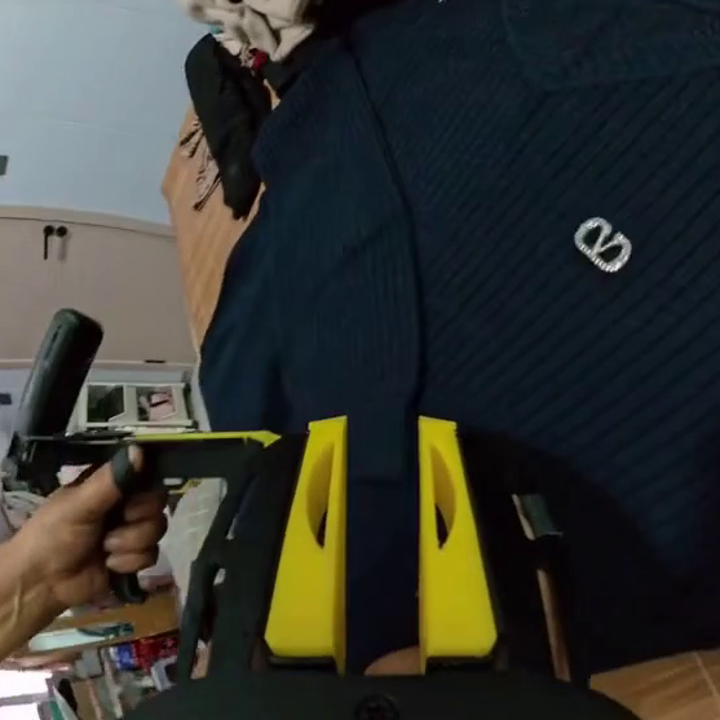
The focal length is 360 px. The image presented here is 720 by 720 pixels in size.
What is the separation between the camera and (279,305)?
42.6 cm

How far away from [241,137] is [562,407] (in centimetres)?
65.4

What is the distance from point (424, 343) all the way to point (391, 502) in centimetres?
12.4

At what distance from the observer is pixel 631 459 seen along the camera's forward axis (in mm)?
152

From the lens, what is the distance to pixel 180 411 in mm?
2714

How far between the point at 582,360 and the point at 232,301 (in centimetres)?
48.4

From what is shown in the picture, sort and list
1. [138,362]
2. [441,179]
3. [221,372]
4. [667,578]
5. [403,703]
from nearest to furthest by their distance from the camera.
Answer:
1. [403,703]
2. [667,578]
3. [441,179]
4. [221,372]
5. [138,362]

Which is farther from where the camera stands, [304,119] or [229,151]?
[229,151]

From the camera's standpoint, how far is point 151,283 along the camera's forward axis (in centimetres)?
241.0

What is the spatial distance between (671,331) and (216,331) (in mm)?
577

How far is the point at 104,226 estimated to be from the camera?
2.025 metres

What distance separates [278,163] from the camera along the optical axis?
17.79 inches

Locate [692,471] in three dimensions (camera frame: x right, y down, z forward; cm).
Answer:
(16.7, 4.6, 12.7)

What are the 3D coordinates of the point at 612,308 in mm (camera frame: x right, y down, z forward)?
(137, -35, 171)

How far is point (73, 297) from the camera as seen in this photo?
7.052 feet

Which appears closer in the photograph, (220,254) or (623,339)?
(623,339)

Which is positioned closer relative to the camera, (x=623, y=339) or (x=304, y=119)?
(x=623, y=339)

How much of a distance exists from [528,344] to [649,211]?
11.0 centimetres

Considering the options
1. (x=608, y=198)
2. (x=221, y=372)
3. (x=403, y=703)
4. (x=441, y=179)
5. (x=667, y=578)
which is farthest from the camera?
(x=221, y=372)

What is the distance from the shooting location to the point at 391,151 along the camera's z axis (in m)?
0.318

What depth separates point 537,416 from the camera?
19.6cm

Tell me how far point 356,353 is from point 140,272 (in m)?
2.633

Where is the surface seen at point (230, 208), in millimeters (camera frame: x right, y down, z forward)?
(-223, -270, 593)
